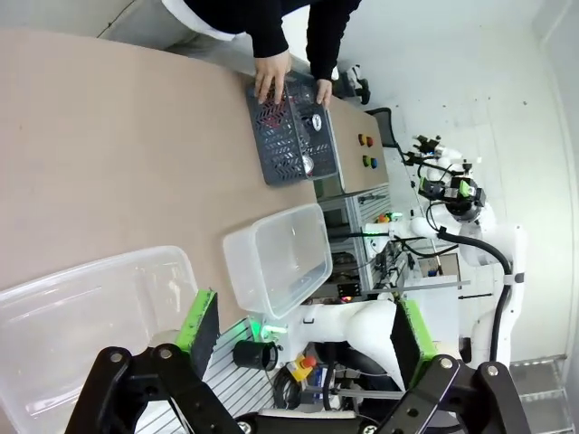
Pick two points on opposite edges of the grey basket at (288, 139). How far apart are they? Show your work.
True size: about 22.4 cm
Edge pixels: (284, 90), (302, 179)
Apparent size = sqrt((302 - 284)^2 + (179 - 90)^2) = 91 px
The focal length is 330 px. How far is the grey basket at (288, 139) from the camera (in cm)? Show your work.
Distance from the camera = focal length * true size / apparent size = 330 * 22.4 / 91 = 81.2 cm
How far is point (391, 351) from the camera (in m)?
0.769
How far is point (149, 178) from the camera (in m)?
0.549
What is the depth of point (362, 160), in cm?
226.1
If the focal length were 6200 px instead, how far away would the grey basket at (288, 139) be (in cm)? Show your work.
Distance from the camera = focal length * true size / apparent size = 6200 * 22.4 / 91 = 1526.2 cm
